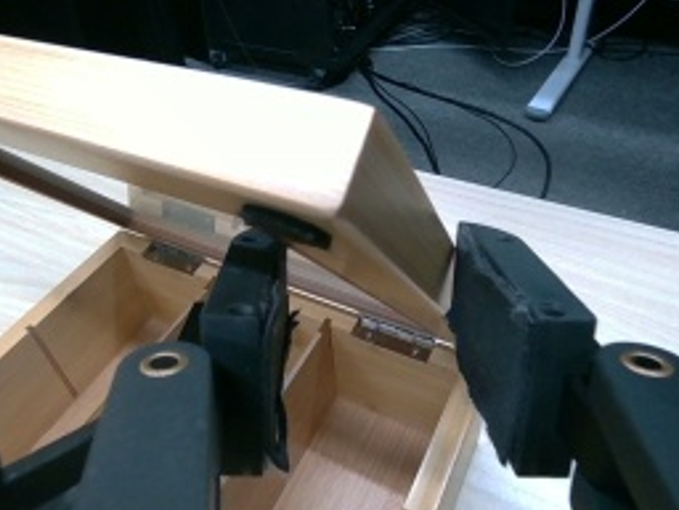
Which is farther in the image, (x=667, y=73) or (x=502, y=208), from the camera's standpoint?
(x=667, y=73)

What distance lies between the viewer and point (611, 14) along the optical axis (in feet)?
6.362

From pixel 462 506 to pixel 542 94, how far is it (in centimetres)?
163.0

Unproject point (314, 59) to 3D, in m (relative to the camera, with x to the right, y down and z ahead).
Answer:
(-0.083, -0.633, 1.842)

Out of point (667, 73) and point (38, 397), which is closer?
point (38, 397)

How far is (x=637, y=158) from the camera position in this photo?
1.545 m

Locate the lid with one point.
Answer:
(163, 128)

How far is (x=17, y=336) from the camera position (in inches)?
11.36

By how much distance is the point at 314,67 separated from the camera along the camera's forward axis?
1.862 meters

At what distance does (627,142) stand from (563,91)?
0.253 meters

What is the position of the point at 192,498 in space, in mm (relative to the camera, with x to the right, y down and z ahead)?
(-13, 21, 50)

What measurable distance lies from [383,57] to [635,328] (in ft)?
6.034

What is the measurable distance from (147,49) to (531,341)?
75.62 inches

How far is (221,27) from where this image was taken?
1.822 metres

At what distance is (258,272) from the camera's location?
0.083 meters

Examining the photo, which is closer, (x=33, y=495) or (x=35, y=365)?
(x=33, y=495)

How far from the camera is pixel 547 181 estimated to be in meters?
1.500

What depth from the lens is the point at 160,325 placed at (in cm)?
37.3
